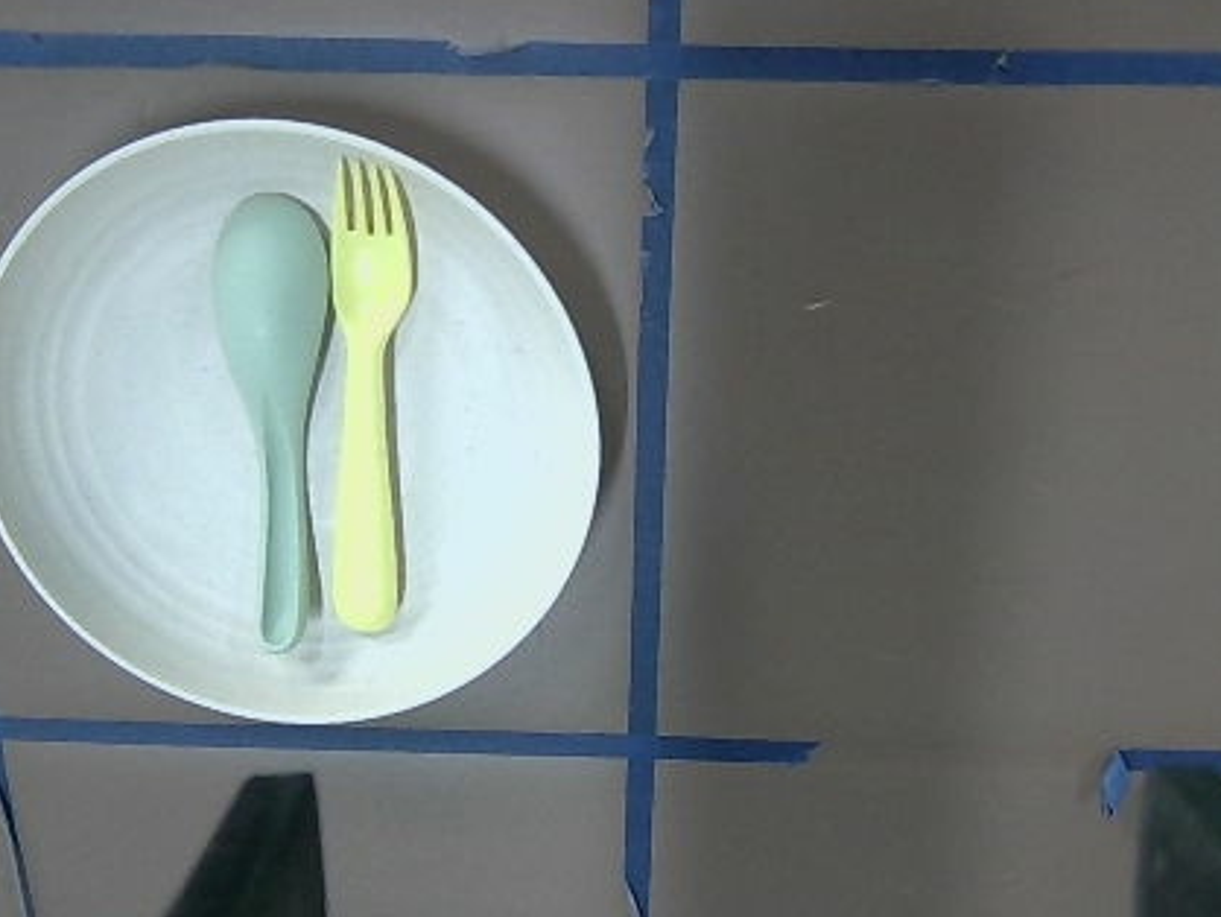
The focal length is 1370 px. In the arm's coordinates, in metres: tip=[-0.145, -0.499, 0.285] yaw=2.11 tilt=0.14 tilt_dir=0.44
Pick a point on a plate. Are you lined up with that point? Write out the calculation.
Plate: at (115, 457)
Going straight down, the gripper lands at: (696, 285)
Offset right in the picture ~ -0.190 m
Offset up in the picture ~ -0.054 m
Picture right, in the arm's axes = (cos(yaw), sin(yaw)) = (cos(2.11), sin(2.11)) = (-0.513, 0.858)
Picture up, in the arm's axes = (-sin(yaw), cos(yaw)) = (-0.858, -0.513)
Move = offset right * picture right + offset up * picture up = -0.190 * (-0.513, 0.858) + (-0.054) * (-0.858, -0.513) = (0.144, -0.135) m
Target = tip + move = (-0.145, -0.499) + (0.144, -0.135) = (-0.001, -0.634) m
Length of the move = sqrt(0.144**2 + (-0.135)**2) = 0.197 m
Lined up (within 0.02 m)? 0.197 >= 0.02, so no
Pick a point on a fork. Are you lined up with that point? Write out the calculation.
Fork: at (375, 261)
Going straight down, the gripper lands at: (696, 285)
Offset right in the picture ~ -0.097 m
Offset up in the picture ~ 0.011 m
Picture right, in the arm's axes = (cos(yaw), sin(yaw)) = (cos(2.11), sin(2.11)) = (-0.513, 0.858)
Picture up, in the arm's axes = (-sin(yaw), cos(yaw)) = (-0.858, -0.513)
Move = offset right * picture right + offset up * picture up = -0.097 * (-0.513, 0.858) + 0.011 * (-0.858, -0.513) = (0.040, -0.089) m
Target = tip + move = (-0.145, -0.499) + (0.040, -0.089) = (-0.105, -0.588) m
Length of the move = sqrt(0.040**2 + (-0.089)**2) = 0.098 m
Lined up (within 0.02 m)? 0.098 >= 0.02, so no
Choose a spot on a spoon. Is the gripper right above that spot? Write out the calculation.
Spoon: at (270, 252)
Going straight down, the gripper lands at: (696, 285)
Offset right in the picture ~ -0.128 m
Offset up in the picture ~ 0.015 m
Picture right, in the arm's axes = (cos(yaw), sin(yaw)) = (cos(2.11), sin(2.11)) = (-0.513, 0.858)
Picture up, in the arm's axes = (-sin(yaw), cos(yaw)) = (-0.858, -0.513)
Move = offset right * picture right + offset up * picture up = -0.128 * (-0.513, 0.858) + 0.015 * (-0.858, -0.513) = (0.053, -0.118) m
Target = tip + move = (-0.145, -0.499) + (0.053, -0.118) = (-0.092, -0.617) m
Length of the move = sqrt(0.053**2 + (-0.118)**2) = 0.129 m
Lined up (within 0.02 m)? 0.129 >= 0.02, so no
